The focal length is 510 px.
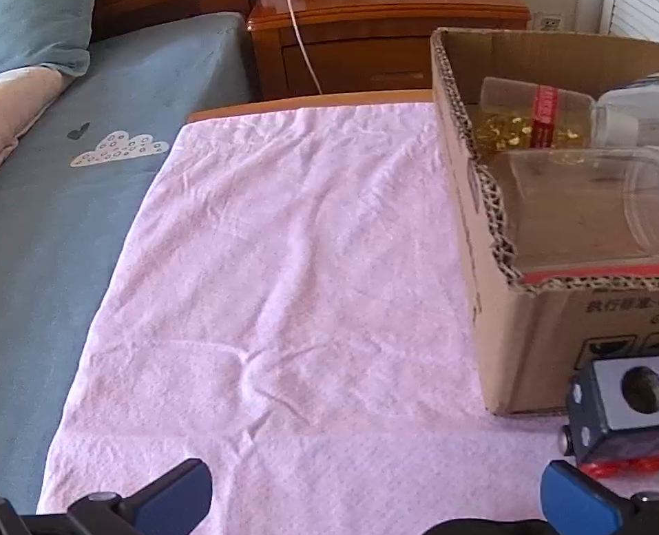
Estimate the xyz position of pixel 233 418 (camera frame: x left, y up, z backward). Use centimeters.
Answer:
(4.0, -6.1, -20.2)

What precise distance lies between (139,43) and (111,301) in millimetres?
768

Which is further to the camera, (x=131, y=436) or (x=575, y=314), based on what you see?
(x=131, y=436)

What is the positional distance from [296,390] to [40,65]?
0.779m

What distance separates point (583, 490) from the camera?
0.098m

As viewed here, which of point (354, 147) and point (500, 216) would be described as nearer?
point (500, 216)

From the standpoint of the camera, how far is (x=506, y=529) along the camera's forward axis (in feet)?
0.475

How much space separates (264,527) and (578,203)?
178 mm

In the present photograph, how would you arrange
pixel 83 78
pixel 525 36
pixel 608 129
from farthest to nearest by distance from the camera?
pixel 83 78 → pixel 525 36 → pixel 608 129

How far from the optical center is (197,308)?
25.1 centimetres

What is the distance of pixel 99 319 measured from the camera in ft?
0.836

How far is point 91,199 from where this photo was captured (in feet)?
1.630

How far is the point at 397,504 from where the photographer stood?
6.66 inches

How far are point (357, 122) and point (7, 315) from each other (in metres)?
0.335

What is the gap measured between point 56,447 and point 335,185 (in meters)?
0.209

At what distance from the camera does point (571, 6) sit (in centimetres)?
108.2

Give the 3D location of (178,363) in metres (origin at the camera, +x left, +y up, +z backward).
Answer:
(0.070, -0.043, -0.227)

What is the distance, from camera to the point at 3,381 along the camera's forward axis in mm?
338

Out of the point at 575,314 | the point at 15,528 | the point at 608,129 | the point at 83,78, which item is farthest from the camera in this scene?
the point at 83,78

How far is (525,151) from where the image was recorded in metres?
0.198

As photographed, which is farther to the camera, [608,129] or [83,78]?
[83,78]

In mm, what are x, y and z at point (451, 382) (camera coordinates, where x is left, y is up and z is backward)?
(-50, -47, -203)

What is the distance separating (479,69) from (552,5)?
40.83 inches
